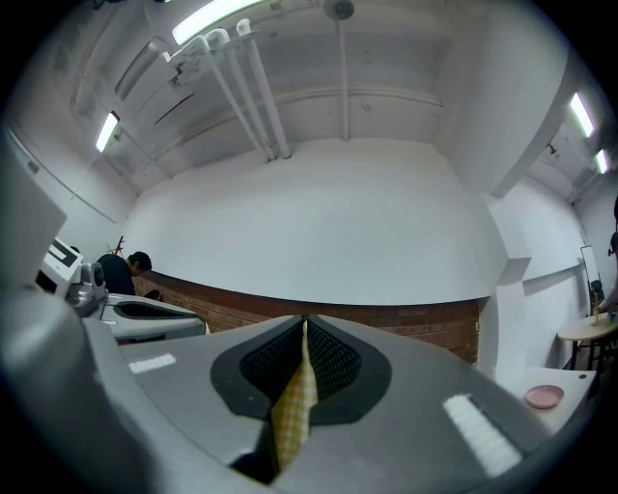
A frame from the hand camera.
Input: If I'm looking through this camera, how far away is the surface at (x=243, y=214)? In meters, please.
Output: 1.171 m.
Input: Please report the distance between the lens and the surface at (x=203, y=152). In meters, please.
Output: 1.615 m.
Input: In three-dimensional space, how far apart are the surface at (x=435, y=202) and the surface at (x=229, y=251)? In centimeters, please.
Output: 166.4 cm.
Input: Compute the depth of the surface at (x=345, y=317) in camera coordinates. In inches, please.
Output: 33.5 in.
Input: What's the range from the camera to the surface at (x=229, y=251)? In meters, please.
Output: 1.049 m.
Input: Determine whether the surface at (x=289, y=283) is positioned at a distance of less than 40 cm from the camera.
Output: No.
